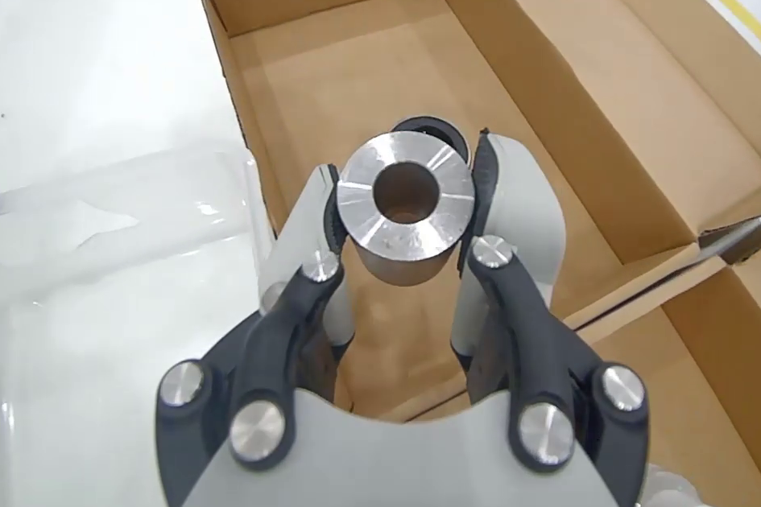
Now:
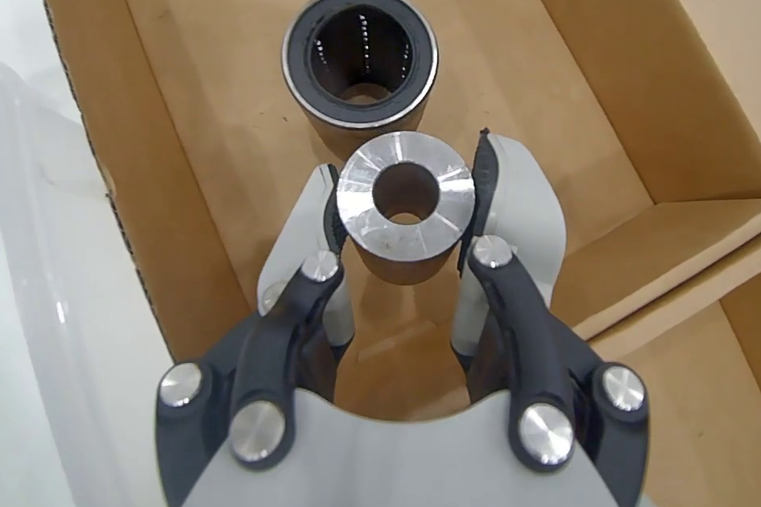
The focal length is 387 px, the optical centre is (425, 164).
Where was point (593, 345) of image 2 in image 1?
[576, 332]
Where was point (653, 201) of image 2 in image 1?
[621, 262]
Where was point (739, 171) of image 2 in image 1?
[668, 229]
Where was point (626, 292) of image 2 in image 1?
[595, 300]
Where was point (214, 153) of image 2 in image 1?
hidden
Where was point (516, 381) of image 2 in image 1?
on the gripper
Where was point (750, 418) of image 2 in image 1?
[725, 444]
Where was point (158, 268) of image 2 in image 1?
hidden
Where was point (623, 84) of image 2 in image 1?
[589, 178]
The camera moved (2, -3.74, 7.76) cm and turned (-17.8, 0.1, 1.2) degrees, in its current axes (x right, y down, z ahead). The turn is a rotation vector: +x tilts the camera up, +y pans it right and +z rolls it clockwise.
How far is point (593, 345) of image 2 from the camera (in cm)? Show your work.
In image 1: (576, 332)
Lens distortion: small
Without the rotation = (576, 332) rotated by (17.8, -0.1, -1.2) degrees = (566, 199)
Disparity in y = 199 - 345 = -146 px
Pixels from centre = 199 - 164 = 35 px
Depth = (focal length * move down - pixels from centre * move ahead) / disparity = (387 * (-3.74) - 35 * 7.76) / (-146) = (-1447.38 - 271.6) / (-146) = -1718.98 / (-146) = 11.8 cm
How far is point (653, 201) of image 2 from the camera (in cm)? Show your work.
In image 1: (621, 262)
Lens distortion: small
Without the rotation = (621, 262) rotated by (17.8, -0.1, -1.2) degrees = (616, 136)
Disparity in y = 136 - 201 = -65 px
Pixels from centre = 136 - 164 = -28 px
Depth = (focal length * move down - pixels from centre * move ahead) / disparity = (387 * (-3.74) - (-28) * 7.76) / (-65) = (-1447.38 - (-217.28)) / (-65) = -1230.1 / (-65) = 18.9 cm
